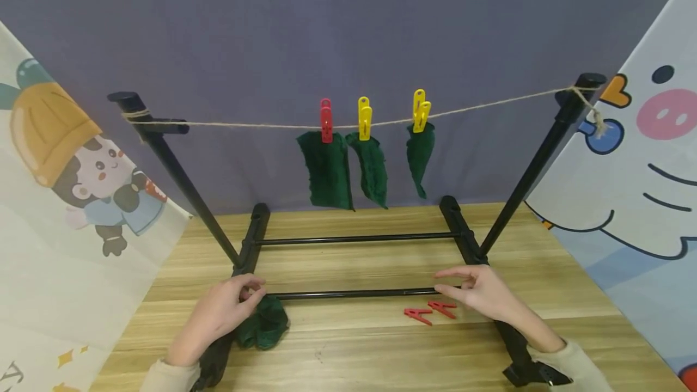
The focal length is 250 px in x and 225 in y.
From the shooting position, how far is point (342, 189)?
38.7cm

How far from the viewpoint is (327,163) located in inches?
13.89

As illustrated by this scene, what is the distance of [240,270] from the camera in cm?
56.9

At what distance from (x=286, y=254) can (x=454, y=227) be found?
44.6 cm

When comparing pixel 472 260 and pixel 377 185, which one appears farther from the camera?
pixel 472 260

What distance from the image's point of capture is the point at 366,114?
0.979 ft

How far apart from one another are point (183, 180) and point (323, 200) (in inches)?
8.30

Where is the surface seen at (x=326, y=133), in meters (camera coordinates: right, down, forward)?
(-0.024, -0.086, 0.314)

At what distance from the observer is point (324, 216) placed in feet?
2.410

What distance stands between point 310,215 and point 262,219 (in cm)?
13.3

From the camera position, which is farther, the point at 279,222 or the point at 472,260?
the point at 279,222

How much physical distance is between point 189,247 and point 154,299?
15.5cm

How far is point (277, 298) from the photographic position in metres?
0.512

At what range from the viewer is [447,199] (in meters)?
0.729

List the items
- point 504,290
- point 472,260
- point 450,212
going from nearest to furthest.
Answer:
point 504,290 < point 472,260 < point 450,212

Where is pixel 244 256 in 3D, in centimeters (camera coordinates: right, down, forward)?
(-23.5, 15.6, 59.2)

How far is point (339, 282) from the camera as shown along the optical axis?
58.3 centimetres

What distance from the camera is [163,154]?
1.131 ft

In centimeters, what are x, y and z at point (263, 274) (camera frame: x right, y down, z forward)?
(-19.4, 20.5, 60.0)

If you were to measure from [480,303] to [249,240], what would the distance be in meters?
0.510

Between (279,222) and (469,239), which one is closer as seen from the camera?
(469,239)

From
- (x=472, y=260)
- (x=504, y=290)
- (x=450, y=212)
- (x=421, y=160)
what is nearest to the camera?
(x=421, y=160)

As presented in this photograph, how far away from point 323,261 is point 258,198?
10.96 inches
